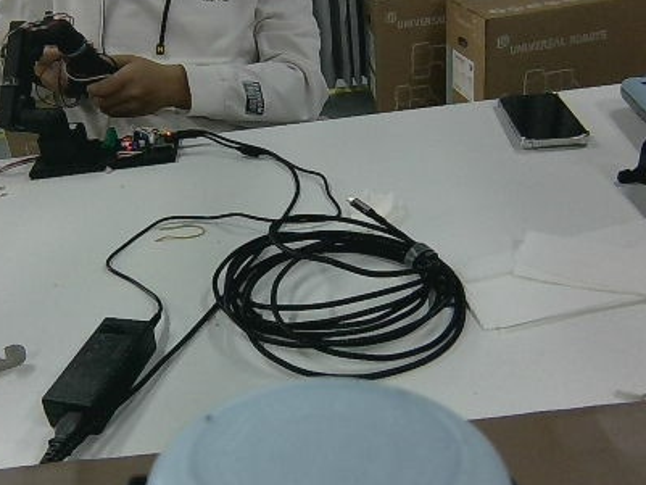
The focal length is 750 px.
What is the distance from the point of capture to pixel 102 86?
1.14 m

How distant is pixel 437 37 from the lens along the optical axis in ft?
9.47

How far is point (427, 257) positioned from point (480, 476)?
0.58 m

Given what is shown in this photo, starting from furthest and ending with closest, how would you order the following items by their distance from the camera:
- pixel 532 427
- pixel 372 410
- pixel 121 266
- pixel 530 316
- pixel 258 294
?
pixel 121 266 → pixel 258 294 → pixel 530 316 → pixel 532 427 → pixel 372 410

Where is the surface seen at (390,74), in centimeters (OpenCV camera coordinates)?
(26.3, -65.7, 296.6)

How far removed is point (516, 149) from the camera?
36.56 inches

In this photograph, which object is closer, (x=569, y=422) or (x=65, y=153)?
(x=569, y=422)

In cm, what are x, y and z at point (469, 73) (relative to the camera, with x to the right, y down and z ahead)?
(50.3, -58.4, 263.0)

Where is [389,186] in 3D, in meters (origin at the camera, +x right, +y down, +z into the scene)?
(0.075, -0.065, 0.872)

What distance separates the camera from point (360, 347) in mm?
617

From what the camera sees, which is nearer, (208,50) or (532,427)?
(532,427)

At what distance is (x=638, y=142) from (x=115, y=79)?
2.434ft

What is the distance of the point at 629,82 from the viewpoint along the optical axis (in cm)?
99.6

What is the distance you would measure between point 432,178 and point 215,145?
31.4 centimetres

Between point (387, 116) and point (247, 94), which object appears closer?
point (387, 116)

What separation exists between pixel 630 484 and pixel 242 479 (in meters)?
0.33

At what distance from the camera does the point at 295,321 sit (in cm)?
64.9

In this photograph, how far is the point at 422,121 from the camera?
1029 mm

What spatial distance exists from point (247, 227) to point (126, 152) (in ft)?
0.91

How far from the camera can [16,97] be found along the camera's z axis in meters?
0.97

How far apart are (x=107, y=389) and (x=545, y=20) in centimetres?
225.0

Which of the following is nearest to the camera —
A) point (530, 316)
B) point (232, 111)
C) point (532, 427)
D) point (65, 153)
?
point (532, 427)

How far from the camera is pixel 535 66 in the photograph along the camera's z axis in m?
2.53
